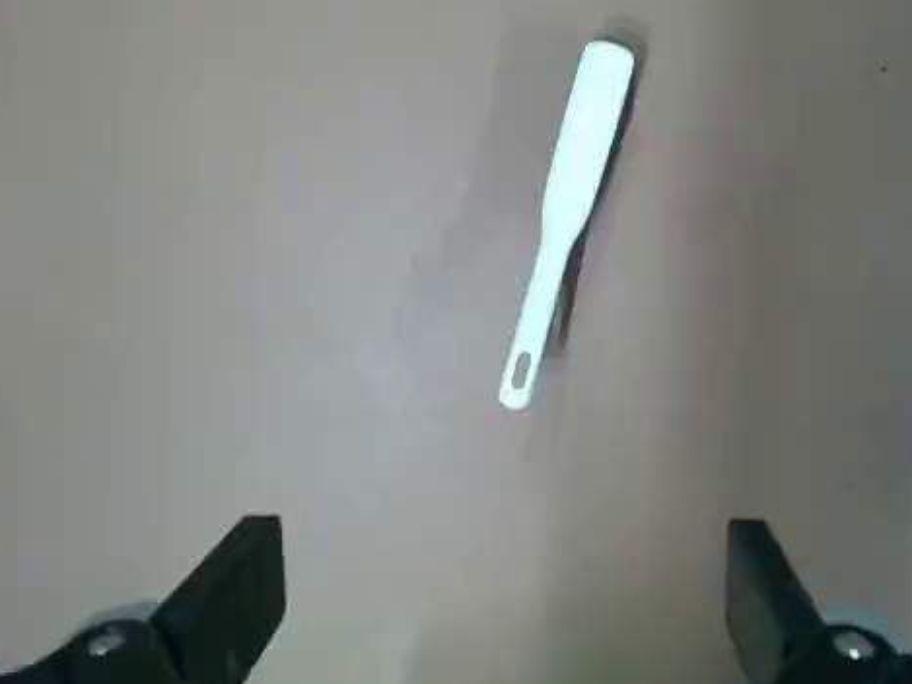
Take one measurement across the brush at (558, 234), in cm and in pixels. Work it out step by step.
Real size ≈ 27.8 cm
Endpoints: (509, 406), (613, 42)
Size in pixels = √((613 - 509)² + (406 - 42)²) = 379 px
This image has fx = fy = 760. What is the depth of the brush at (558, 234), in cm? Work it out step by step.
Depth = focal length · real size / size in pixels = 760 · 27.8 / 379 = 55.7 cm
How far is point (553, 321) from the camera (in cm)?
62.5
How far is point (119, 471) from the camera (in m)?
0.656
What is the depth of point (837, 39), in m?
0.584
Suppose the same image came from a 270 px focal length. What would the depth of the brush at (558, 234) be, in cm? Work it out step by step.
Depth = focal length · real size / size in pixels = 270 · 27.8 / 379 = 19.8 cm
